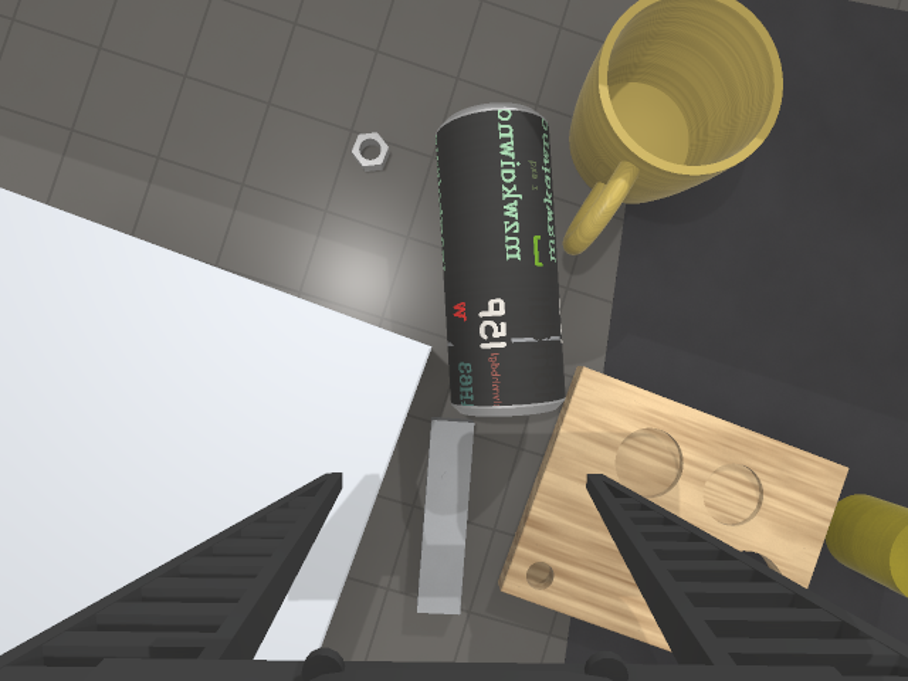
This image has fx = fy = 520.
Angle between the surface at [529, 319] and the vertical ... 74°
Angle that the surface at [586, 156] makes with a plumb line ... 6°
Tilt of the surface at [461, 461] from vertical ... 90°
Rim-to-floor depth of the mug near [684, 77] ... 6 centimetres
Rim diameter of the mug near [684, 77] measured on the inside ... 7 centimetres
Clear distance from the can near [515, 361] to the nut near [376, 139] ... 3 centimetres
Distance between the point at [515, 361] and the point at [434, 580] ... 12 centimetres
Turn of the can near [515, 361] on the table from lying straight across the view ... 87°
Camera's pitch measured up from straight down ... 3°
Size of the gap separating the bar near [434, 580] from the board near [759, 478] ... 2 centimetres
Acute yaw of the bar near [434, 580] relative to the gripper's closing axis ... 86°
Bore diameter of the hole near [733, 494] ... 3 centimetres
